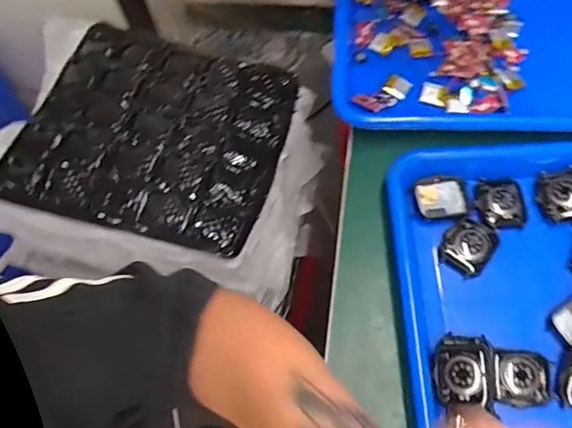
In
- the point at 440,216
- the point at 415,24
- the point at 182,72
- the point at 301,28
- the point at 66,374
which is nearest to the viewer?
the point at 66,374

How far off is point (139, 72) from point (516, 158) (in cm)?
44.5

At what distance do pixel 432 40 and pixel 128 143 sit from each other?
0.34m

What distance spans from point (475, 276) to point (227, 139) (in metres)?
0.31

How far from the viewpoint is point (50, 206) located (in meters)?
0.53

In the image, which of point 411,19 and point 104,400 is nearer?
point 104,400

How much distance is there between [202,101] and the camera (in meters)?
0.59

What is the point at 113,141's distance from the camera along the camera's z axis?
22.11 inches

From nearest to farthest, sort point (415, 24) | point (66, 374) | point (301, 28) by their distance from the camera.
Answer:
point (66, 374)
point (415, 24)
point (301, 28)

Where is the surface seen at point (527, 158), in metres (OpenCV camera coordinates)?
(0.200, -0.046, 0.409)

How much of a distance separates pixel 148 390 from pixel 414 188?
0.832 ft

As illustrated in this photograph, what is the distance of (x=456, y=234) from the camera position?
1.282 feet

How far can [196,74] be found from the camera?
611 millimetres

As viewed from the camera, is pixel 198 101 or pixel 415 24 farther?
pixel 198 101

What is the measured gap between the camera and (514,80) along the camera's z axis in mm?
443

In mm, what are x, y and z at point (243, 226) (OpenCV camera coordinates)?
(-44, 13, 520)

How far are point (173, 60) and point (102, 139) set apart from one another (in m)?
0.14

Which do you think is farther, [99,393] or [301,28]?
[301,28]

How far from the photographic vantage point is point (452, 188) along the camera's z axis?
1.358ft

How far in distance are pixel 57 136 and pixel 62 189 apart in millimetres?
69

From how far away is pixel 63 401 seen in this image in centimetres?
30.9

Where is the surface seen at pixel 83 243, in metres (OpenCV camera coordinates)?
(-0.221, 0.033, 0.547)

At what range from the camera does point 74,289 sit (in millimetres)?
325
